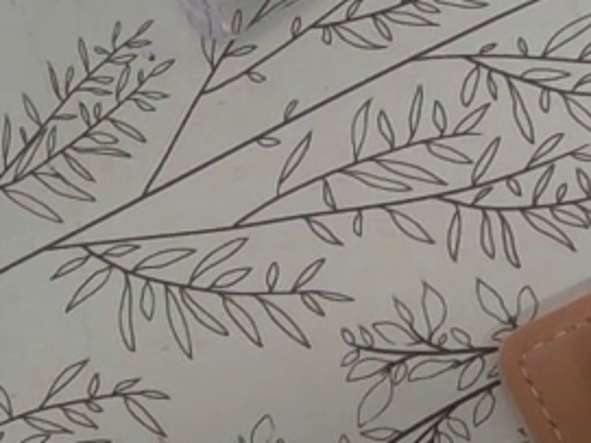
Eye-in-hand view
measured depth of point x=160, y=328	11.9 cm.
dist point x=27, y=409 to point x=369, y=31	7.1 cm.
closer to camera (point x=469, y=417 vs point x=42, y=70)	Point x=469, y=417.
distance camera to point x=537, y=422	10.5 cm.
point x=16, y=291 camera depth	12.5 cm.
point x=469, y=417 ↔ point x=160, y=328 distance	4.4 cm.
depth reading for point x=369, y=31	11.9 cm.
